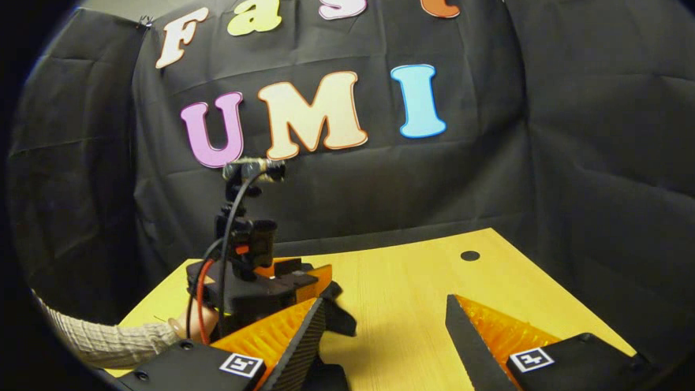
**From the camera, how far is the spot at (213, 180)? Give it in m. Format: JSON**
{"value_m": 0.890}

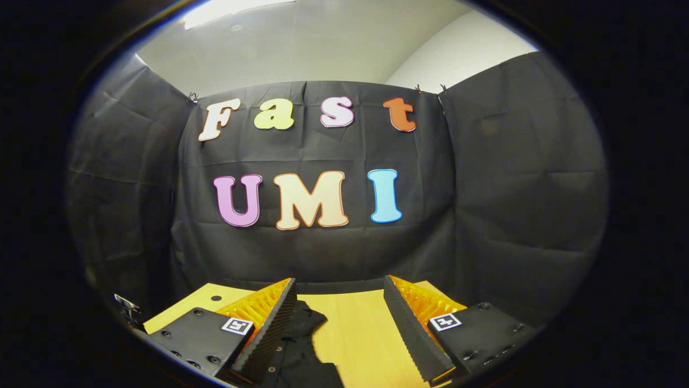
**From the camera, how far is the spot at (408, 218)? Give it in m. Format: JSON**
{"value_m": 0.926}

